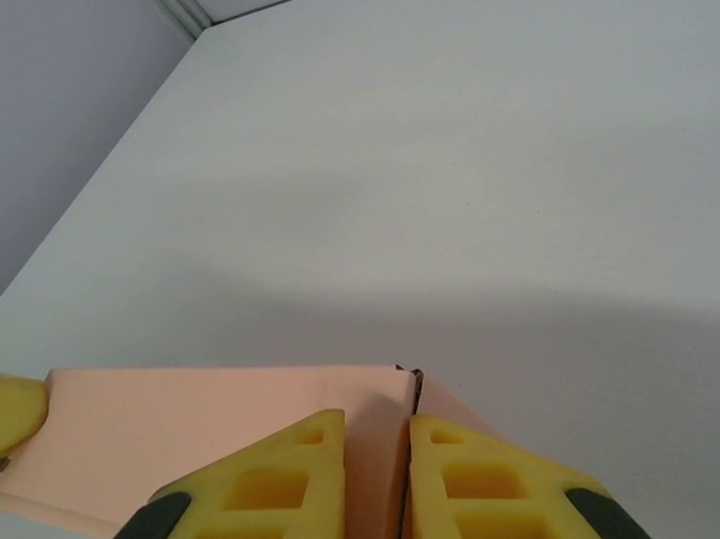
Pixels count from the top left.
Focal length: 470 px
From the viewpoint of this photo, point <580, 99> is 0.242 metres away.
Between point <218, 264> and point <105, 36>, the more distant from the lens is point <105, 36>.
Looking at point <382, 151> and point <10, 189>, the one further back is point <10, 189>.
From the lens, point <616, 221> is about 0.197 metres away.
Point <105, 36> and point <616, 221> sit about 0.650 metres from each other.
